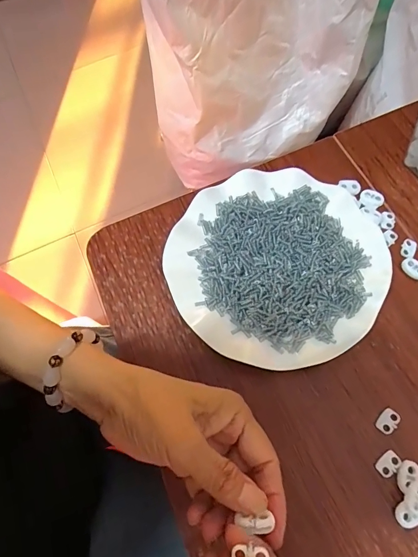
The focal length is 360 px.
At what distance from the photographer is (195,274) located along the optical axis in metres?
0.326

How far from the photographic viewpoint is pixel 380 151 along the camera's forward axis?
0.383 metres

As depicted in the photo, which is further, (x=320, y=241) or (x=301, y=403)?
(x=320, y=241)

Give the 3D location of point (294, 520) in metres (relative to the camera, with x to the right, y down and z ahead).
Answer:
(0.063, 0.178, 0.266)

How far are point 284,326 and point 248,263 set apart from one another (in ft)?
0.213

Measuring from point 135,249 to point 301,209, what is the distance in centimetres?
16.3

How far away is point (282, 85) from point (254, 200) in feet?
1.463

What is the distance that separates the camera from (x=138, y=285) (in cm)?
34.1

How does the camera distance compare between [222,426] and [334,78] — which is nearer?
[222,426]

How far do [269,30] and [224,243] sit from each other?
48.0 cm

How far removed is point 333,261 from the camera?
1.045ft

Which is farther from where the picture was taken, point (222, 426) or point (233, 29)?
point (233, 29)

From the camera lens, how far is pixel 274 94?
0.682 meters

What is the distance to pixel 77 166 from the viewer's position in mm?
1276

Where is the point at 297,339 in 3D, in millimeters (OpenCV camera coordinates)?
(72, 49, 295)

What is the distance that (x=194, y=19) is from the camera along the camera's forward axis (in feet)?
1.759

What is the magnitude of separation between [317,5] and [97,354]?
2.103 ft

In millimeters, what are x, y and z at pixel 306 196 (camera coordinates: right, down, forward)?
(92, -78, 345)

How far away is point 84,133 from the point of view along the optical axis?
3.968 ft

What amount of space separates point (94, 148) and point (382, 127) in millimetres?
1077

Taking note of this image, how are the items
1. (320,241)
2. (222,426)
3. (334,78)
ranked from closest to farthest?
(222,426), (320,241), (334,78)

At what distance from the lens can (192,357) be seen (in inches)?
12.39

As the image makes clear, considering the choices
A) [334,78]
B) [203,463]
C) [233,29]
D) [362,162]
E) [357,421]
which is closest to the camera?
[203,463]
